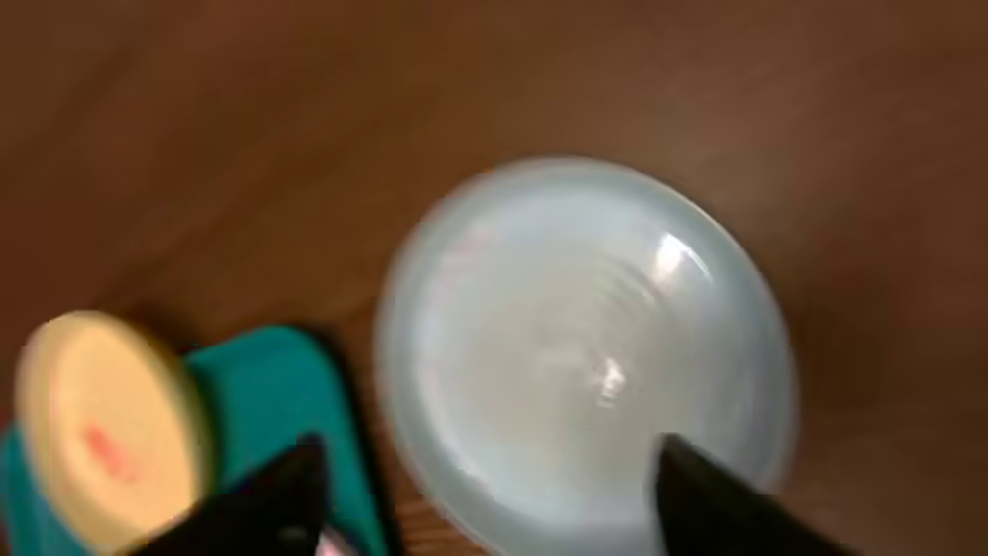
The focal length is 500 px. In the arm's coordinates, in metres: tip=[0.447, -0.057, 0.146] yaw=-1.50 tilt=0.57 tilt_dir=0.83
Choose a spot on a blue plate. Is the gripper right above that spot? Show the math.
Blue plate: at (587, 348)
Going straight down, the gripper lands at: (622, 343)
Gap right in the image ~ -0.016 m
Gap up in the image ~ -0.003 m
Image right, in the arm's axes = (cos(yaw), sin(yaw)) = (cos(-1.50), sin(-1.50)) = (0.071, -0.997)
Image up, in the arm's axes = (-sin(yaw), cos(yaw)) = (0.997, 0.071)
Move = gap right * image right + gap up * image up = -0.016 * (0.071, -0.997) + (-0.003) * (0.997, 0.071) = (-0.004, 0.016) m
New position = tip + move = (0.447, -0.057) + (-0.004, 0.016) = (0.443, -0.041) m
Distance to move = sqrt((-0.004)**2 + 0.016**2) = 0.016 m
Lined up (within 0.02 m)? 0.016 < 0.02, so yes
